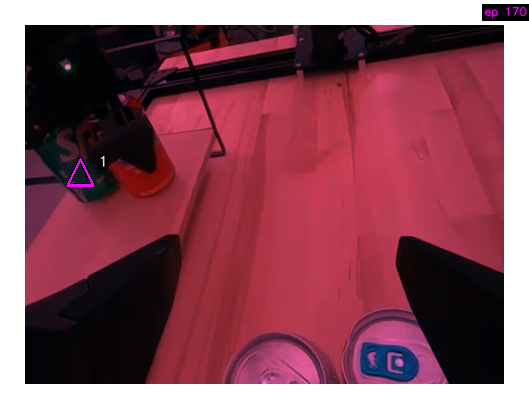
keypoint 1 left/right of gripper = left
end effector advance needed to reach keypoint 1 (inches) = 11.5
